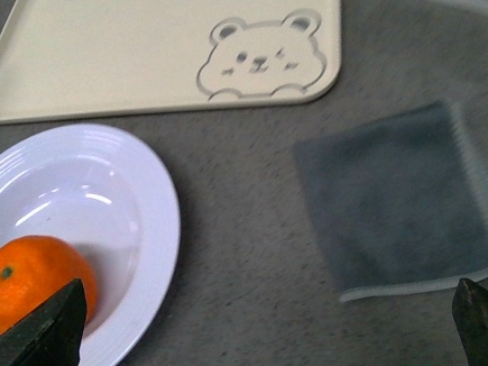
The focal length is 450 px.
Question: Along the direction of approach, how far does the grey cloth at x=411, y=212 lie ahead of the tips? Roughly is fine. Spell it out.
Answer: Seventeen centimetres

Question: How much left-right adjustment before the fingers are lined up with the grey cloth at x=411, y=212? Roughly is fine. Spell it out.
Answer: Twelve centimetres right

